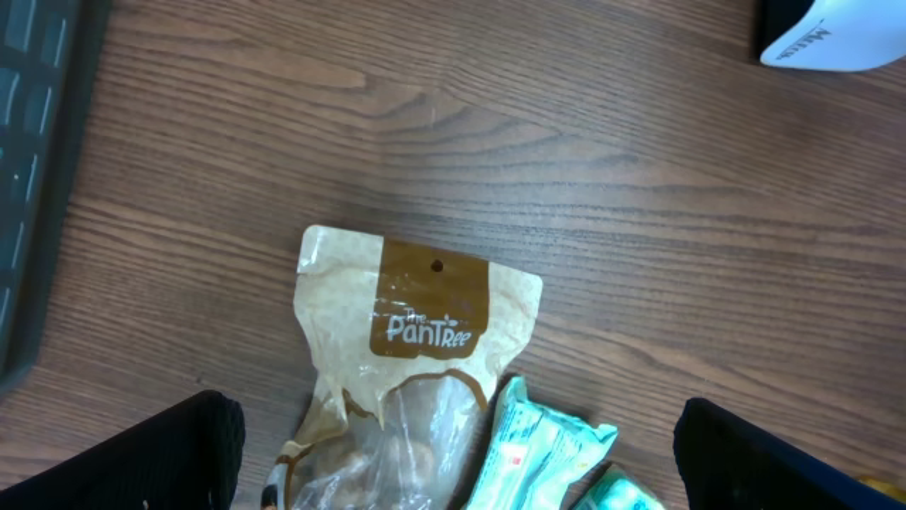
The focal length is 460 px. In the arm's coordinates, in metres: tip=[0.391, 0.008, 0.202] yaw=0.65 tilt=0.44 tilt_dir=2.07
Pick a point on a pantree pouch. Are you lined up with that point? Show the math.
Pantree pouch: pixel (416, 313)
Spot straight below the gripper: (430, 312)
Gap right in the image: about -0.008 m
Gap up in the image: about 0.000 m
Image right, in the arm's axes = (cos(yaw), sin(yaw)) = (cos(0.65), sin(0.65)) = (0.796, 0.605)
Image up, in the arm's axes = (-sin(yaw), cos(yaw)) = (-0.605, 0.796)
Move = gap right * image right + gap up * image up = -0.008 * (0.796, 0.605) + 0.000 * (-0.605, 0.796) = (-0.006, -0.005) m
Goal = tip + move = (0.391, 0.008) + (-0.006, -0.005) = (0.385, 0.003) m
Length of the move = sqrt((-0.006)^2 + (-0.005)^2) = 0.008 m
Lined up (within 0.02 m)? 0.008 < 0.02, so yes
